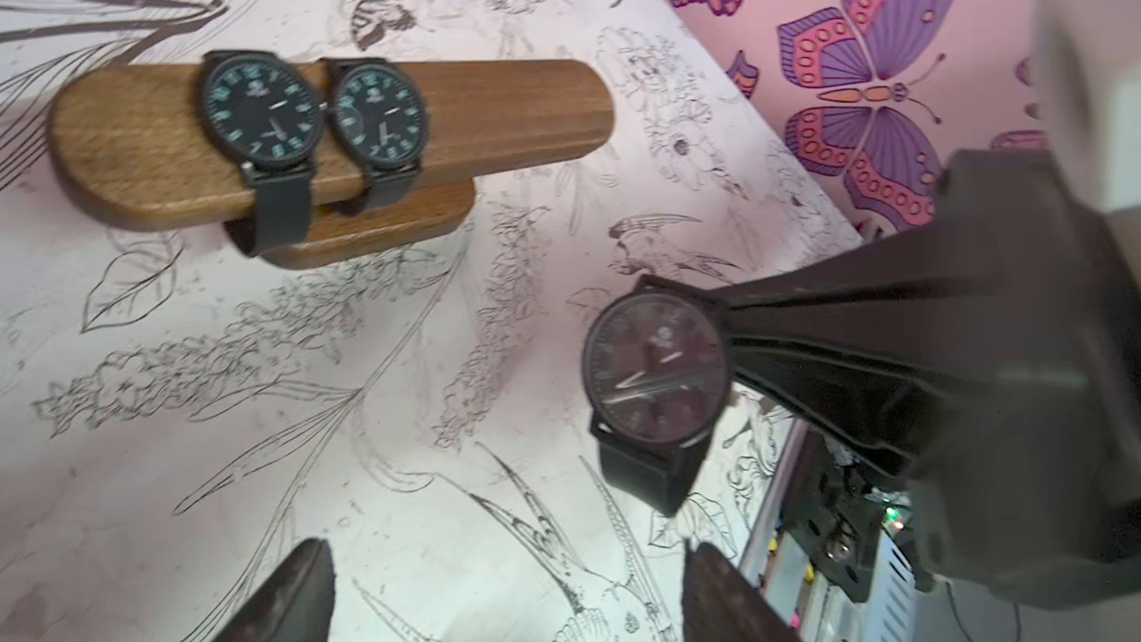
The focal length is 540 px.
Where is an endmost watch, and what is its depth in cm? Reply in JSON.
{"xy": [657, 368], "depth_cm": 14.8}
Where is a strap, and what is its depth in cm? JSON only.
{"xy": [284, 191], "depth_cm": 19.3}
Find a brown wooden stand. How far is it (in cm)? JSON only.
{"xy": [145, 174], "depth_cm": 16.9}
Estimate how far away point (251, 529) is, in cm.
21.1
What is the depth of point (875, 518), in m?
0.38
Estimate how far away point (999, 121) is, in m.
0.50
